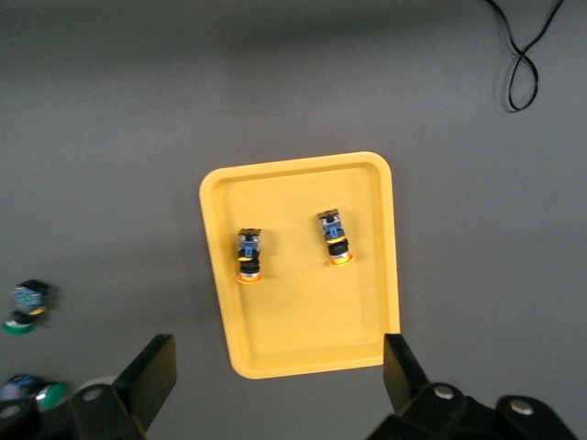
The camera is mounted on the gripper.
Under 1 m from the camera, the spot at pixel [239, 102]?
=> Yes.
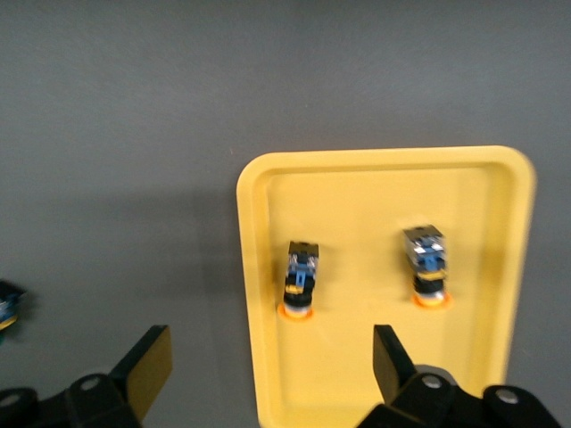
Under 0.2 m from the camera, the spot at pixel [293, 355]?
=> No.
